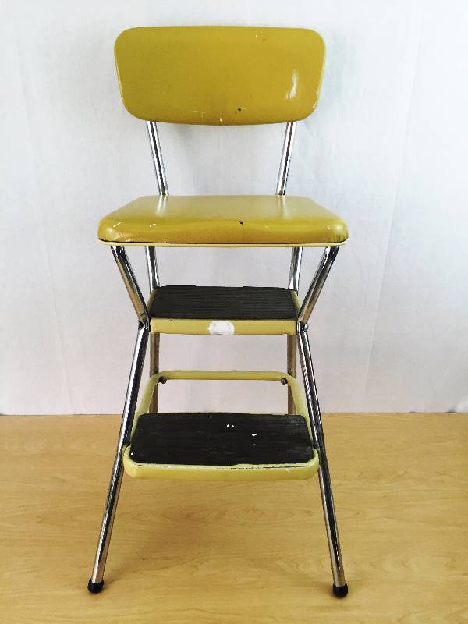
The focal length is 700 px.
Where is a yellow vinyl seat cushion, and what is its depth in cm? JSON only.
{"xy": [222, 221], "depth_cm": 98.1}
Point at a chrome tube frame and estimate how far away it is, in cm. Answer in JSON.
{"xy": [125, 420], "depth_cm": 113.2}
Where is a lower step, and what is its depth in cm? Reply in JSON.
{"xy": [221, 447], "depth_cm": 111.6}
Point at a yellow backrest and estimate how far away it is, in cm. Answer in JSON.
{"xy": [219, 74], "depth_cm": 123.8}
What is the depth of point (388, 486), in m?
1.408
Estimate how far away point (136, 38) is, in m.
1.221
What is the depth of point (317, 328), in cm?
157.2
